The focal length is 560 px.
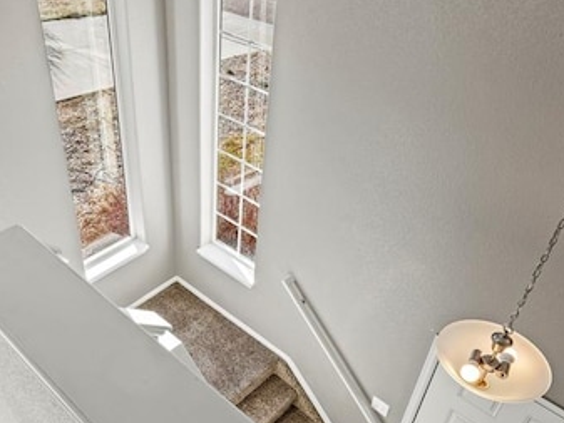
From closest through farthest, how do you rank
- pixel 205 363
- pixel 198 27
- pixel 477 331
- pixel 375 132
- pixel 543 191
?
1. pixel 477 331
2. pixel 543 191
3. pixel 375 132
4. pixel 198 27
5. pixel 205 363

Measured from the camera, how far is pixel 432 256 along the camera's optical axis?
3261 mm

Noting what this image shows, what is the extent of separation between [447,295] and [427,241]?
33 centimetres

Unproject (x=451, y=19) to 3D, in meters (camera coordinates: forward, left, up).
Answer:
(2.73, -0.74, 0.86)

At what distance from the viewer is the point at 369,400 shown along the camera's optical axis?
409 cm

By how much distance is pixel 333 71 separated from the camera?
3.27m

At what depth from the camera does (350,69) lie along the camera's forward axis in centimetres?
319

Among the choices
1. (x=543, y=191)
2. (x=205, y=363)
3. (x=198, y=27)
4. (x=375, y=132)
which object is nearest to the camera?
(x=543, y=191)

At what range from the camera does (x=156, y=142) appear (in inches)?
173

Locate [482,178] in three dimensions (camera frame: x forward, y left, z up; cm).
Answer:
(289, -95, 16)

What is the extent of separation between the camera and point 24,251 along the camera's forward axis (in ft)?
5.79

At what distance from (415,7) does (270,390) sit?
3180 mm

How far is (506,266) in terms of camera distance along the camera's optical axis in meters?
2.99

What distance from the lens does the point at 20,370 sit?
153 cm

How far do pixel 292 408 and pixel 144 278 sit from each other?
5.65ft

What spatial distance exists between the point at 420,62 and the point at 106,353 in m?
2.16

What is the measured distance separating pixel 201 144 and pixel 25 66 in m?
1.45

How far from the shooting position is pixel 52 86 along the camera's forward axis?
356 cm

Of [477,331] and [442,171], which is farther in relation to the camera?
[442,171]

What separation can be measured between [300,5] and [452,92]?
100 cm

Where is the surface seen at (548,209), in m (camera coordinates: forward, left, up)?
(2.75, -1.18, 0.00)

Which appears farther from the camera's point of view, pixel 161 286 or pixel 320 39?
pixel 161 286

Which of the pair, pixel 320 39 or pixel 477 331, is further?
pixel 320 39
